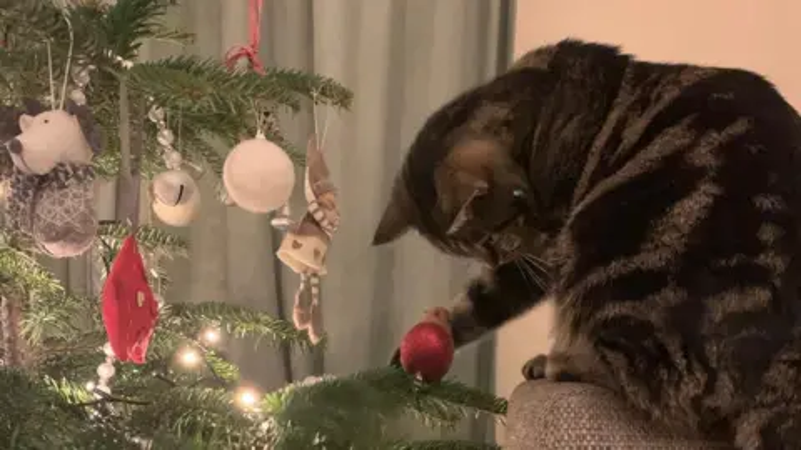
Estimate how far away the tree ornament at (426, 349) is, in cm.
81.6
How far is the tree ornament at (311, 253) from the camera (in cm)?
80.2
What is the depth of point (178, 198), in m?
0.815
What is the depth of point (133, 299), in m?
0.670
